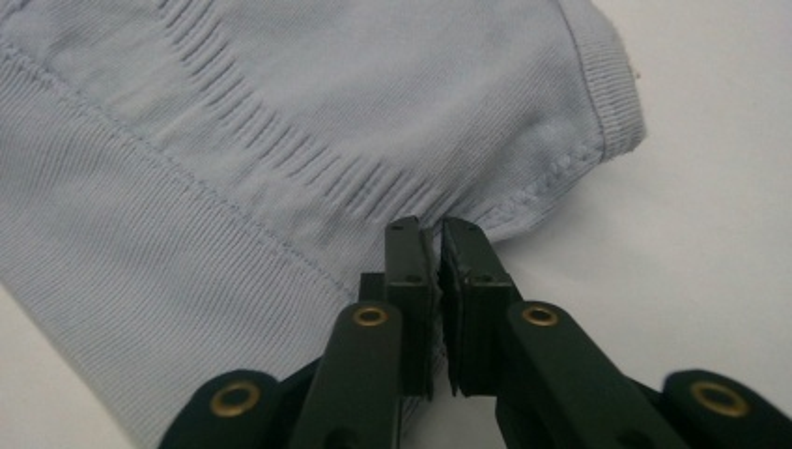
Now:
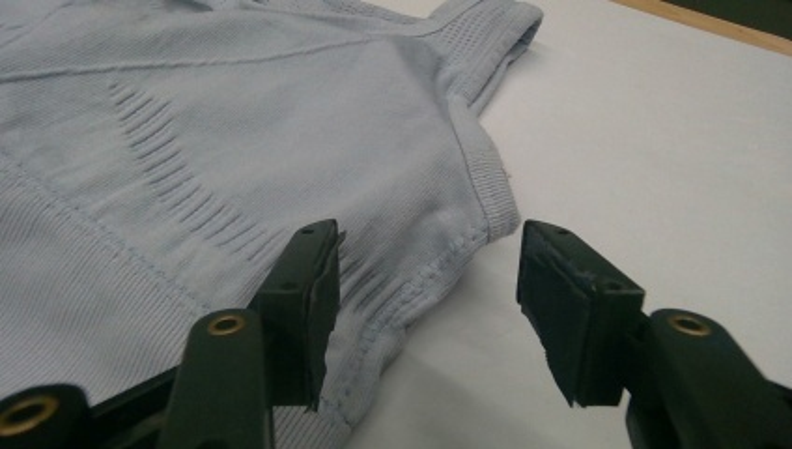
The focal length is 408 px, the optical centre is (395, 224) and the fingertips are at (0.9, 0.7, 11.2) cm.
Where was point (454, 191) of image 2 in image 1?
[561, 99]
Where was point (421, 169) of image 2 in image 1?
[520, 71]
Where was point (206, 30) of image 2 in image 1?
out of view
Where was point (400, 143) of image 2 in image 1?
[491, 33]
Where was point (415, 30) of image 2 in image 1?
out of view
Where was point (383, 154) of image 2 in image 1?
[471, 50]
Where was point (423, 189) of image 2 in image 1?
[523, 99]
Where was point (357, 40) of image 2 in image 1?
out of view
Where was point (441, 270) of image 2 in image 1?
[539, 195]
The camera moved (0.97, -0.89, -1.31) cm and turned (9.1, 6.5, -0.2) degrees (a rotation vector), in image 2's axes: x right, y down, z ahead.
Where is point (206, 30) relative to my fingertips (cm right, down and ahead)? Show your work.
Same point in image 1: out of view, so can't triangulate
Depth by eye ≈ 22.4 cm
Right of the camera = (x − centre x) × depth / focal length = (206 − 395) × 22.4 / 408 = -10.4 cm
Down from the camera = (y − centre y) × depth / focal length = (30 − 224) × 22.4 / 408 = -10.7 cm
From the fingertips = (right, down, depth) − fingertips = (-10.4, -10.7, 22.4) − (0.9, 0.7, 11.2) = (-11.3, -11.4, 11.2) cm
Would closing now pinch that exact spot? no
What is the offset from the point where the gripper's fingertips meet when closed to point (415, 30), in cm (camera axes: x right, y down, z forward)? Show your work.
Same point in image 1: out of view, so can't triangulate
Depth by eye ≈ 24.0 cm
Right of the camera = (x − centre x) × depth / focal length = (415 − 395) × 24.0 / 408 = 1.2 cm
Down from the camera = (y − centre y) × depth / focal length = (30 − 224) × 24.0 / 408 = -11.4 cm
From the fingertips = (right, down, depth) − fingertips = (1.2, -11.4, 24.0) − (0.9, 0.7, 11.2) = (0.3, -12.1, 12.8) cm
Would closing now pinch that exact spot? no
